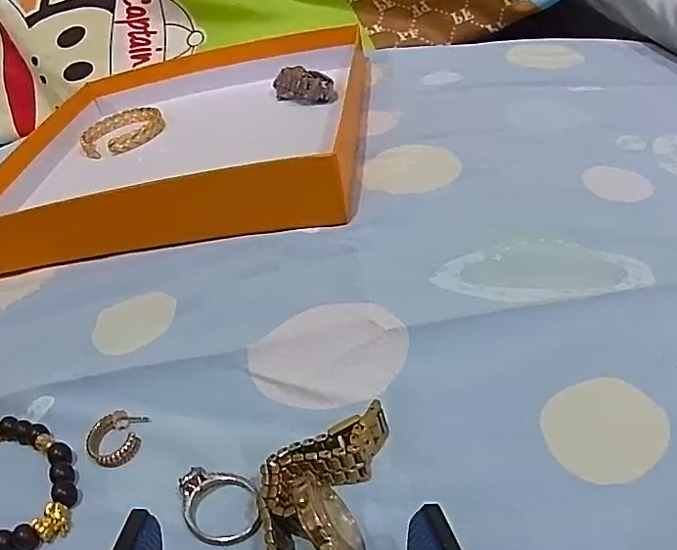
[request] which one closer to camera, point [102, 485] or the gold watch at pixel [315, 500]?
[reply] I'd say the gold watch at pixel [315, 500].
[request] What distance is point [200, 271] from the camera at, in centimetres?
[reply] I'd say 23.3 centimetres.
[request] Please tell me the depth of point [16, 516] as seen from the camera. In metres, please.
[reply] It's roughly 0.154 metres from the lens.
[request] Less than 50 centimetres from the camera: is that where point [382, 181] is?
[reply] Yes.
